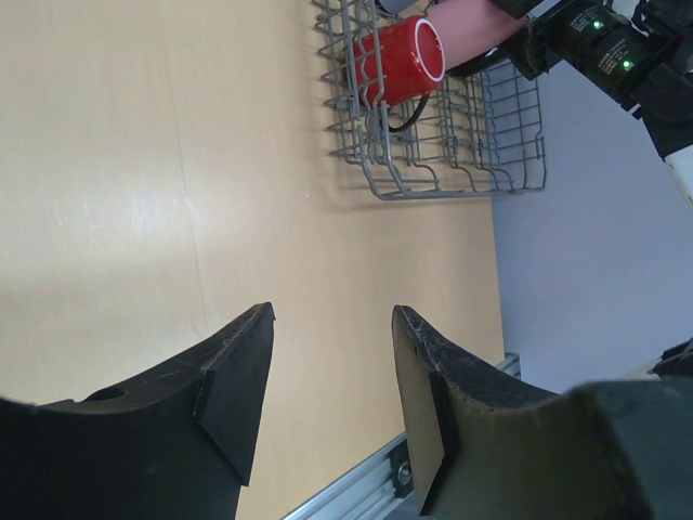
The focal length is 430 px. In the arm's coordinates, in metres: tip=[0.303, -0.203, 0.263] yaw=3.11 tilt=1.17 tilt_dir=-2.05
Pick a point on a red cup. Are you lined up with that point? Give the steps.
Red cup: pixel (413, 59)
Spot straight below the gripper: (109, 310)
Offset right in the picture ~ 0.256 m
Offset up in the picture ~ 0.267 m
Picture right, in the arm's axes = (cos(yaw), sin(yaw)) = (cos(3.11), sin(3.11)) = (-1.000, 0.032)
Picture up, in the arm's axes = (-sin(yaw), cos(yaw)) = (-0.032, -1.000)
Move = offset right * picture right + offset up * picture up = 0.256 * (-1.000, 0.032) + 0.267 * (-0.032, -1.000) = (-0.265, -0.259) m
New position = tip + move = (0.303, -0.203) + (-0.265, -0.259) = (0.038, -0.462) m
Distance to move = sqrt((-0.265)**2 + (-0.259)**2) = 0.371 m
Lined up (within 0.02 m)? 0.371 >= 0.02, so no
